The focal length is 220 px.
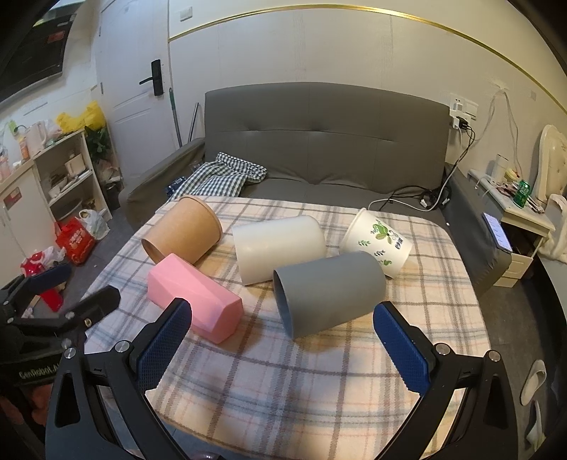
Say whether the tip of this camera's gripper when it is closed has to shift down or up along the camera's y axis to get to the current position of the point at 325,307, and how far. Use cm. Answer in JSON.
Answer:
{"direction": "down", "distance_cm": 2.2}

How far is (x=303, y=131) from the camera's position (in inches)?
33.74

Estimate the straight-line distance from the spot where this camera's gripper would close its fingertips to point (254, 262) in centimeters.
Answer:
10.5

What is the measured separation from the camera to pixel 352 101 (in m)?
0.73

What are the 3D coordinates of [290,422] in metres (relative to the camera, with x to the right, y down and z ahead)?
(0.006, 0.160, 0.139)

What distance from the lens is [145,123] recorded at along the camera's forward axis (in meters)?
1.15

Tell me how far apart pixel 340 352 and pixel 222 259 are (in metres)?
0.20

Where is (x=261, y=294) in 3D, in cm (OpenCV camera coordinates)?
(-2.6, 6.8, 25.5)

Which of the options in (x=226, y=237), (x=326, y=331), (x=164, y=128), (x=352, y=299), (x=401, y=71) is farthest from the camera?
(x=164, y=128)

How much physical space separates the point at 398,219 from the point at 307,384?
32.3cm

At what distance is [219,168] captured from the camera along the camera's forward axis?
2.991 feet

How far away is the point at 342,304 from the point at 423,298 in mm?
142

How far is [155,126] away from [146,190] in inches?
29.45

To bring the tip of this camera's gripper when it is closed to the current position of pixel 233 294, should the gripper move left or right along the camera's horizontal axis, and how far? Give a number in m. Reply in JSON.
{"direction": "left", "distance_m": 0.050}

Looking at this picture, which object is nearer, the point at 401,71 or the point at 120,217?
the point at 401,71

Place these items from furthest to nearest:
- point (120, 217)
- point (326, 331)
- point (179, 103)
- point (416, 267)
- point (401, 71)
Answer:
point (120, 217) > point (179, 103) > point (401, 71) > point (416, 267) > point (326, 331)

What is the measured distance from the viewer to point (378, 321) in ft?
0.32

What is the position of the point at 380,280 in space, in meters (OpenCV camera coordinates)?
(0.092, 0.041, 0.191)

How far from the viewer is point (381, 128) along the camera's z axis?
29.38 inches

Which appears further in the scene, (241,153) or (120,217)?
(120,217)

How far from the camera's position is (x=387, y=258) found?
0.781 ft

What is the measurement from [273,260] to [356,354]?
13.4 cm

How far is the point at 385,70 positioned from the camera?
2.171 ft

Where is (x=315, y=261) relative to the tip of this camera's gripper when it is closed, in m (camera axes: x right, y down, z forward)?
(0.029, -0.014, 0.077)

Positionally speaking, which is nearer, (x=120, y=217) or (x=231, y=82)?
(x=231, y=82)

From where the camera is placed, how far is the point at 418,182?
2.607 feet

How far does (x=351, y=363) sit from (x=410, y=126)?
898 millimetres
